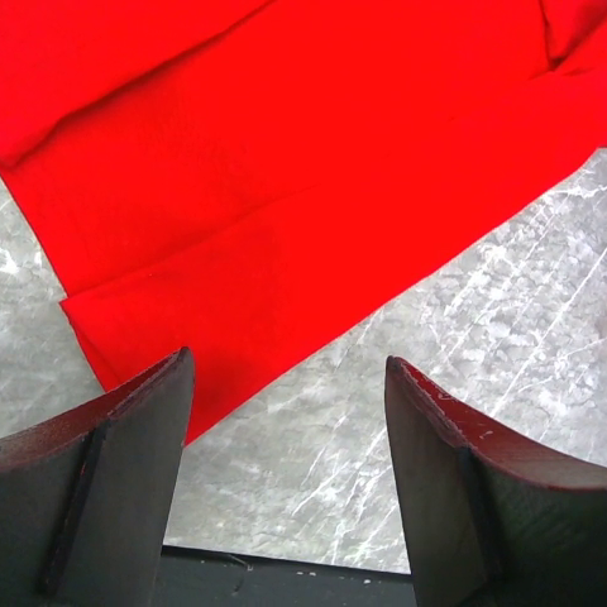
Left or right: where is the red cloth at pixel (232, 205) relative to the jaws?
Going by the photo, left.
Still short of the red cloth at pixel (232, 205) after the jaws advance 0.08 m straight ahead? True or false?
True.
